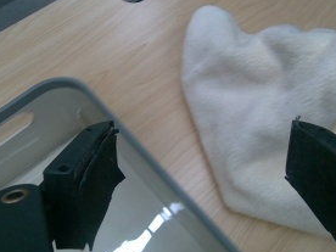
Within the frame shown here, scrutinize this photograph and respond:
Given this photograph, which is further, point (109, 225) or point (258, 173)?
point (109, 225)

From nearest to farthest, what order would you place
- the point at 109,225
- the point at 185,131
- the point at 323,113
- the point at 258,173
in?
the point at 323,113
the point at 258,173
the point at 109,225
the point at 185,131

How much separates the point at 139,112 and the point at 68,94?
0.320 ft

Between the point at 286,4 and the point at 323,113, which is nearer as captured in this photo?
the point at 323,113

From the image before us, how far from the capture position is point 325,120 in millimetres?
215

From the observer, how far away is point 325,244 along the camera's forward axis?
25.0cm

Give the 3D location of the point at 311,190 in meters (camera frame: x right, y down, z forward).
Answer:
(0.046, 0.021, 0.084)

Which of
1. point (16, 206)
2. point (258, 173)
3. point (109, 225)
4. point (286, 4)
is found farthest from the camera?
point (286, 4)

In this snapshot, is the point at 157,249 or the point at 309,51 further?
the point at 157,249

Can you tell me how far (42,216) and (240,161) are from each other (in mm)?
211

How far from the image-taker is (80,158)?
7.4 centimetres

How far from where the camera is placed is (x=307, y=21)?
0.392m

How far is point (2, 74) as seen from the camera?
1.238 ft

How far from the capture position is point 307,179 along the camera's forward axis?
8.6cm

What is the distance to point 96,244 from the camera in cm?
26.5

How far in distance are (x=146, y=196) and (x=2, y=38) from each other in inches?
13.36

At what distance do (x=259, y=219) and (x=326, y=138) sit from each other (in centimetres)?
21.1

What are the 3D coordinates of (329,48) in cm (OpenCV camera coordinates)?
(13.2, -6.4, 21.0)

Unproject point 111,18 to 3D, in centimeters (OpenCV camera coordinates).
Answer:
(-9.0, -17.0, 42.0)

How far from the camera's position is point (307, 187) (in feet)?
0.283

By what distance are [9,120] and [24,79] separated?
0.443 ft

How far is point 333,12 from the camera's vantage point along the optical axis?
1.304 feet

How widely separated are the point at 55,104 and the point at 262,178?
0.703 feet
